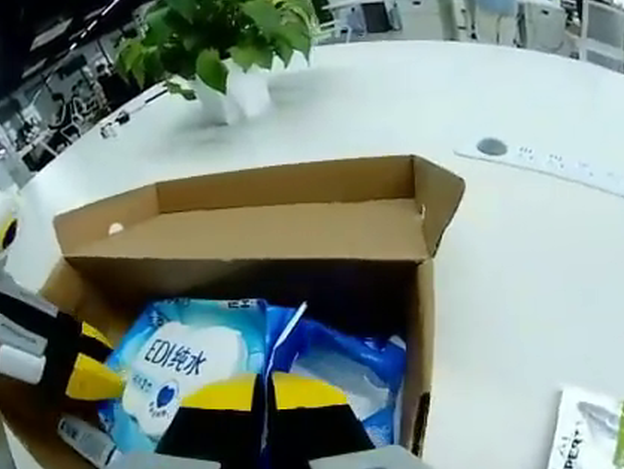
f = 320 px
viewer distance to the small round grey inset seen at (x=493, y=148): 0.32 metres.
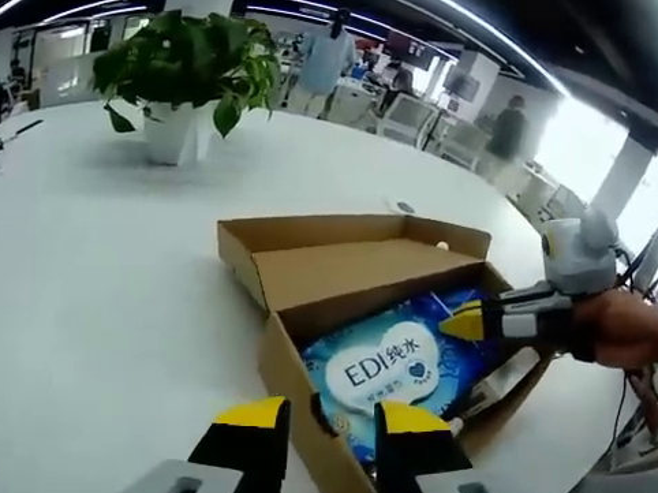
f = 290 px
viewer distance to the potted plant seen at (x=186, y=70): 0.32 metres.
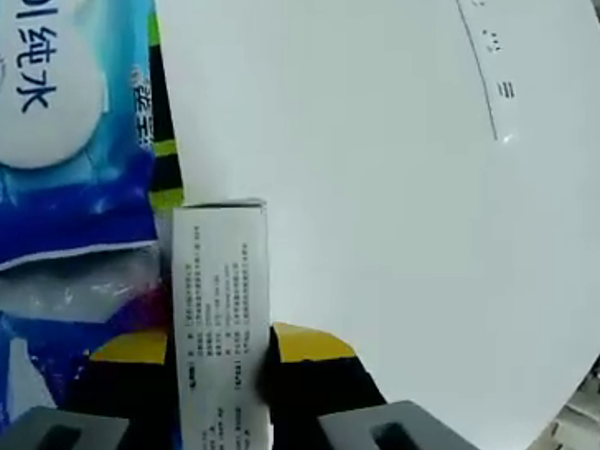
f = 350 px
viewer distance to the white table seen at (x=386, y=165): 0.19 metres.
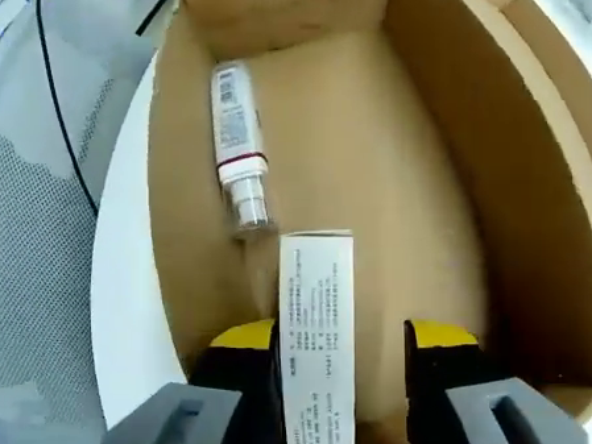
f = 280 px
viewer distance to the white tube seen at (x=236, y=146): 0.15 metres.
